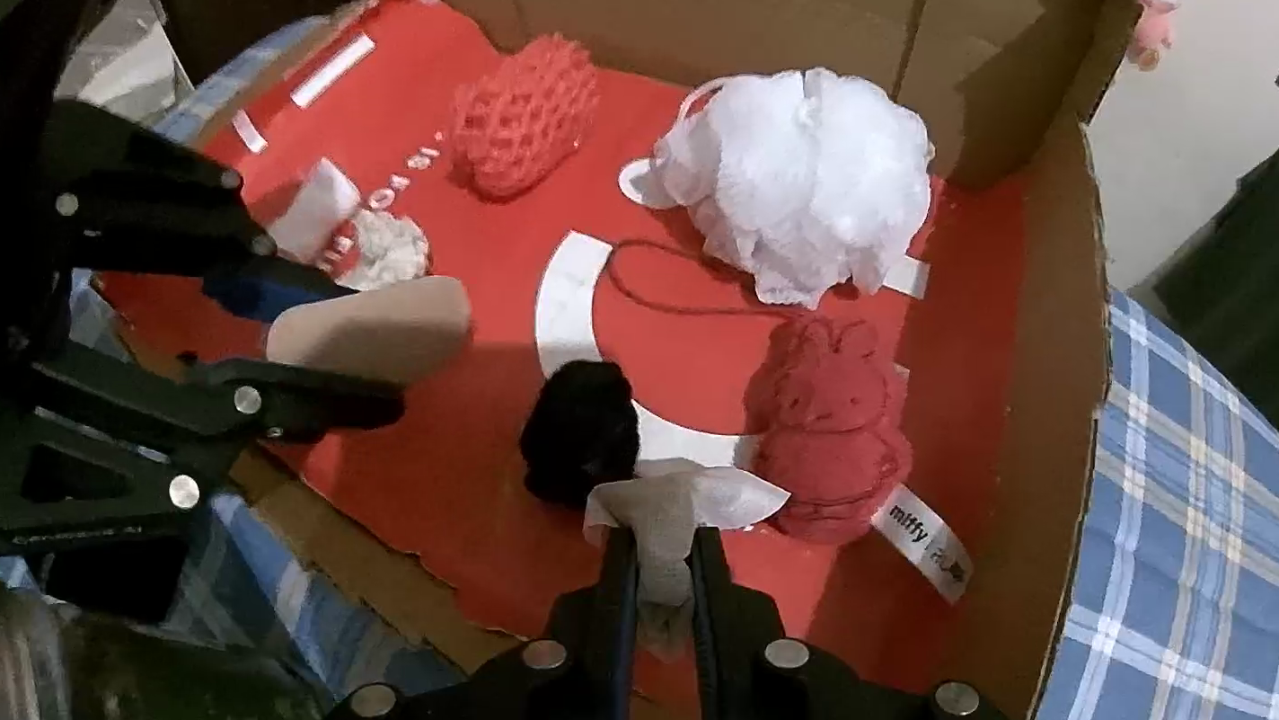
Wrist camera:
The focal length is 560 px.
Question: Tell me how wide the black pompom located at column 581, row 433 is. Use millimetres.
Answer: About 32 mm

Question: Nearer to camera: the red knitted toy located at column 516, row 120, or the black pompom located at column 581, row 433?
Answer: The black pompom

